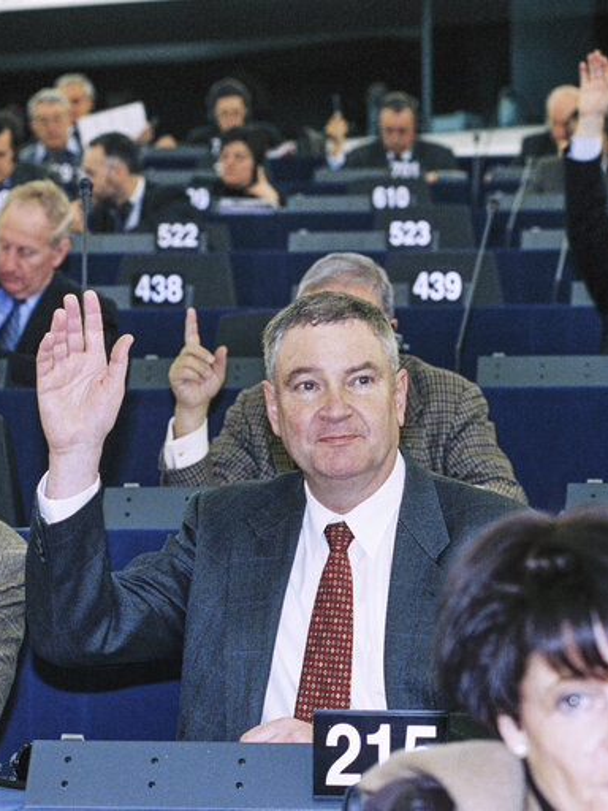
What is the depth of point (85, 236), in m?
5.01
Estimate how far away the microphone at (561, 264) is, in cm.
718.0
